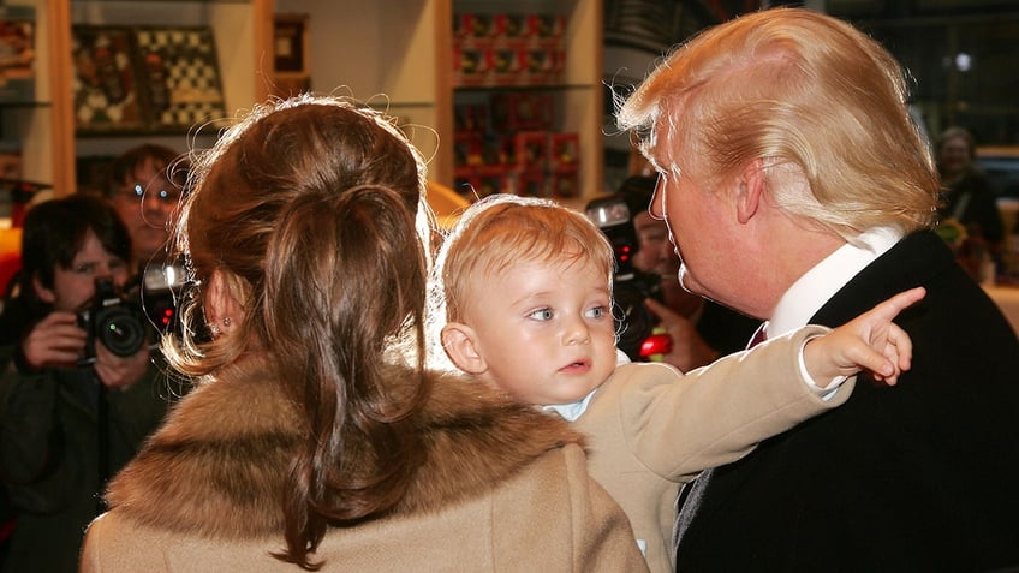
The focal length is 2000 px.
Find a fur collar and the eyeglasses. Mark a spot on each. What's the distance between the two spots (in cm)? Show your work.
Fur collar: pixel (266, 431), depth ~ 191.4 cm
Eyeglasses: pixel (155, 194), depth ~ 375.5 cm
Difference in the image plane ~ 53.4 cm
Depth difference = 375.5 - 191.4 = 184.1 cm
Distance = sqrt(difference in the image plane**2 + depth difference**2) = sqrt(53.4**2 + 184.1**2) = 191.7 cm
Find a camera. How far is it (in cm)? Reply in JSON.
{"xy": [626, 276], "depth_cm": 300.4}
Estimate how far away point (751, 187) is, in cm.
227.2
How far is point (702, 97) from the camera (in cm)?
231.9
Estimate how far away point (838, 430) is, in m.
2.117
